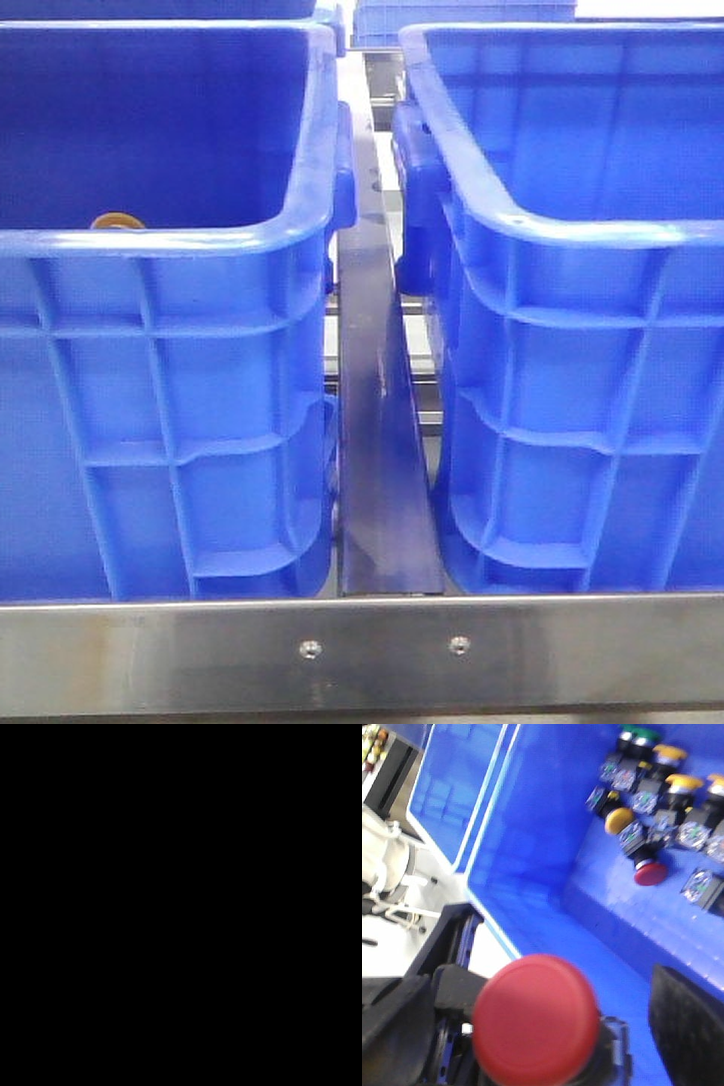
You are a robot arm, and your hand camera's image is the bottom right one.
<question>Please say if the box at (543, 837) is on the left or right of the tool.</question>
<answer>Right.</answer>
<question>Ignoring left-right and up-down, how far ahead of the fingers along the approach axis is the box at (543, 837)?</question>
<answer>419mm.</answer>
